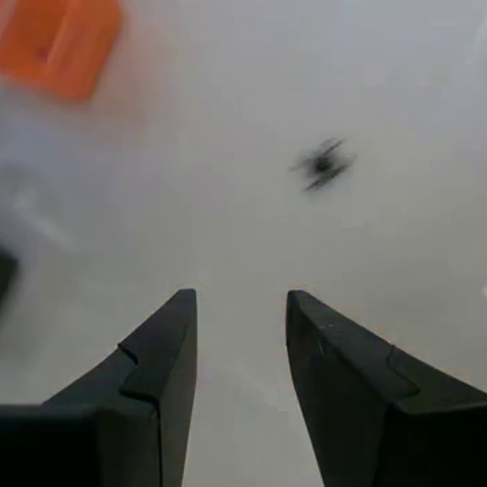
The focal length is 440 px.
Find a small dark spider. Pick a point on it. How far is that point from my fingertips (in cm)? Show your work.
Where the fingertips would meet: at (252, 317), depth ≈ 10.9 cm
Small dark spider: at (325, 164), depth ≈ 27.2 cm
Forward = object depth - fingertip depth = 27.2 - 10.9 = 16.3 cm
Right of the fingertips ≈ 6.0 cm
Down from the fingertips ≈ -6.7 cm
Total distance = √(forward² + right² + down²) = √(16.3² + 6.0² + (-6.7)²) = 18.6 cm
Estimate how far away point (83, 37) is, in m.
0.328
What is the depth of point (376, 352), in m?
0.074
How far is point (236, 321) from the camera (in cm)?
28.0
